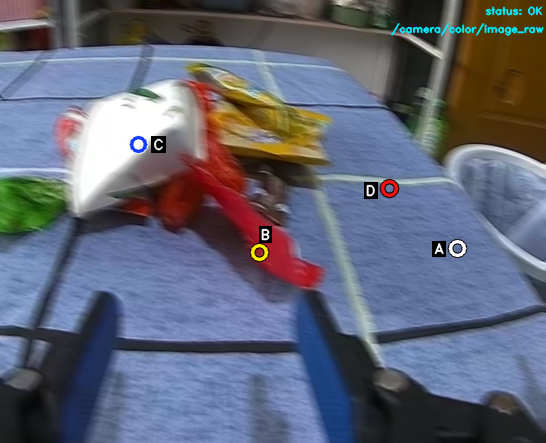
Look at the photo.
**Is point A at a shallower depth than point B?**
No

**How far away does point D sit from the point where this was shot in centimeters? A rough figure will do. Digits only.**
33

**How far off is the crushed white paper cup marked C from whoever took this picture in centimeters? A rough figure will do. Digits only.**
21

